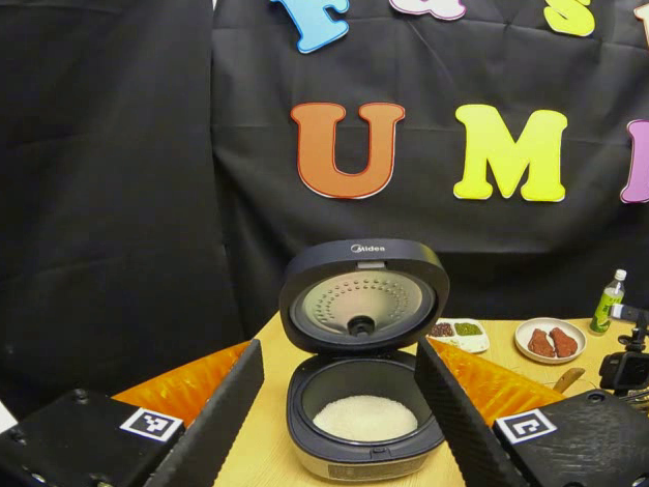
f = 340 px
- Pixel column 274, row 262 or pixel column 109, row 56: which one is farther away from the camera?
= pixel column 274, row 262
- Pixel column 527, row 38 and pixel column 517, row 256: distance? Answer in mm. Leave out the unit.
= 693
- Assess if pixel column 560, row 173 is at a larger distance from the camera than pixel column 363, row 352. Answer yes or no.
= Yes
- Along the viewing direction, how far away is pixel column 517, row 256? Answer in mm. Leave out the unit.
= 807
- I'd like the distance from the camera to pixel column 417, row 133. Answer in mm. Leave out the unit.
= 783
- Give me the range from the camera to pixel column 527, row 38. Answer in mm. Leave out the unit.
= 591
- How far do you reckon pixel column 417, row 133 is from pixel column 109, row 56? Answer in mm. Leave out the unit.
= 812
